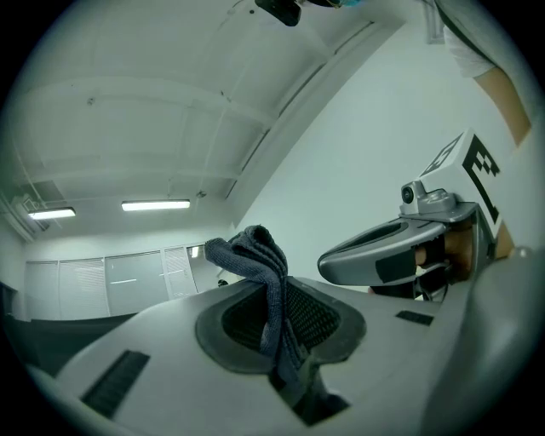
Is pixel [186, 132] nearer the camera than pixel [332, 228], or is it the reverse? Reply in plain English.
Answer:
The closer one is pixel [332, 228].
Give me the range from the camera to pixel [283, 240]. Use m. Reply in plain English.
Answer:
Depth: 1.88 m.
Say how far pixel [186, 132] is from pixel [283, 240]. Use m. Reply in plain English.
Answer:
My estimate is 2.37 m.
Compute the depth of pixel [209, 180] in camera coordinates. Use m. Reply in plain English.
Answer:
About 2.81 m.
How far into the scene is pixel [246, 139], counting from the camera? Use m. Reply in plain English.
Answer:
Close to 2.33 m.
How far off is pixel [386, 271] from whoever took this picture? Use m. Reply in plain English.
Answer:
The depth is 0.07 m.
Would pixel [376, 209] be more than 1.6 m from the camera in this shot?
Answer:
No
